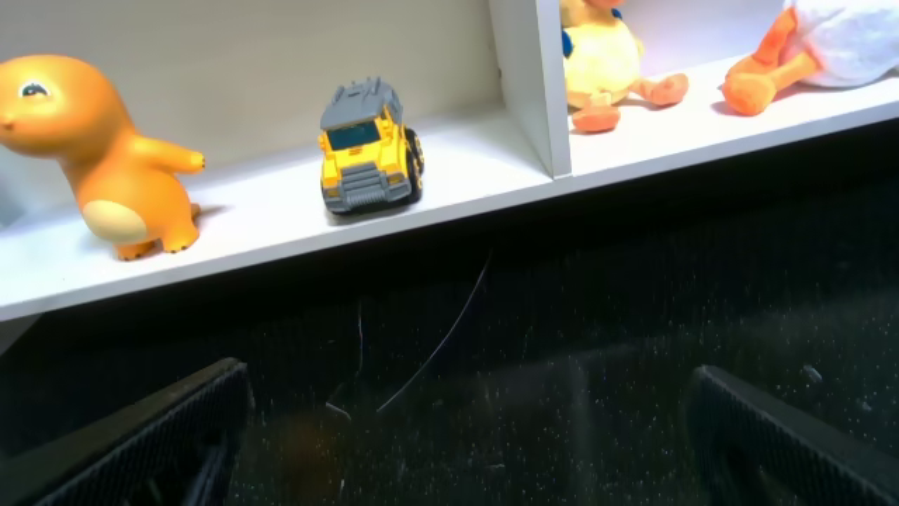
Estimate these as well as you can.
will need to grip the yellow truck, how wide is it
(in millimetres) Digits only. 68
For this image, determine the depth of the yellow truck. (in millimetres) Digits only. 289
